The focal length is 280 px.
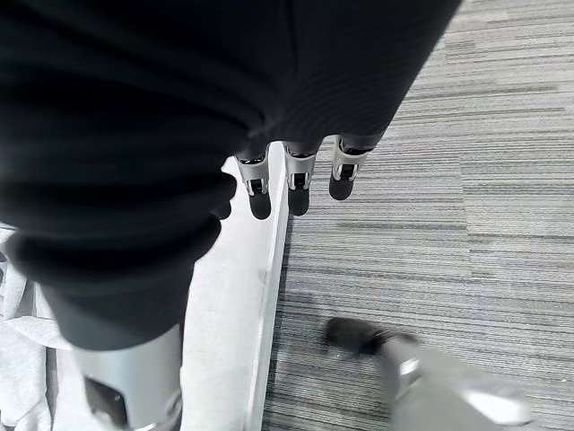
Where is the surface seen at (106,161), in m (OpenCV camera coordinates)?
(-0.025, -0.010, 0.042)

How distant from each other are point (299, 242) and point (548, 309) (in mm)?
488

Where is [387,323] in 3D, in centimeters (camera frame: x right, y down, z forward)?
(23.4, 19.4, 58.5)

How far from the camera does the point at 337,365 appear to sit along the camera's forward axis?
58.9 cm

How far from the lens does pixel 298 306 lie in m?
0.641

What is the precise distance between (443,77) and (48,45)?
86.7 centimetres

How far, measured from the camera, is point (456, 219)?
1.973 feet

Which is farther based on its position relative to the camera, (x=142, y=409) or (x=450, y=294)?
(x=450, y=294)

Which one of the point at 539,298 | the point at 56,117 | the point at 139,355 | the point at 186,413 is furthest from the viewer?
the point at 539,298

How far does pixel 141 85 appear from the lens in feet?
0.134

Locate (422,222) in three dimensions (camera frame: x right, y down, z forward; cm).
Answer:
(32.5, -1.5, 61.8)

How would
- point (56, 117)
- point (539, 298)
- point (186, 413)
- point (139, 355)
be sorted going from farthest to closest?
point (539, 298) > point (186, 413) > point (139, 355) > point (56, 117)

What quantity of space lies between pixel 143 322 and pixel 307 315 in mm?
605

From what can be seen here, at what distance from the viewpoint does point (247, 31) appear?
41 mm

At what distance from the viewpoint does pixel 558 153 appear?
22.83 inches

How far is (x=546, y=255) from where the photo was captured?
541mm

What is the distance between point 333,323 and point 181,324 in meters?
0.586

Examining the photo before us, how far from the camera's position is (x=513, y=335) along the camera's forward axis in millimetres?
525

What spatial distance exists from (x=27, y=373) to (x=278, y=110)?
31.2 centimetres

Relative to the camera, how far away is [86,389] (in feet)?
0.224

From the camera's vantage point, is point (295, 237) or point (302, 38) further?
point (295, 237)

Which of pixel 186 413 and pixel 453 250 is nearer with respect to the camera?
pixel 186 413

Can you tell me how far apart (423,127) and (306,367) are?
611mm
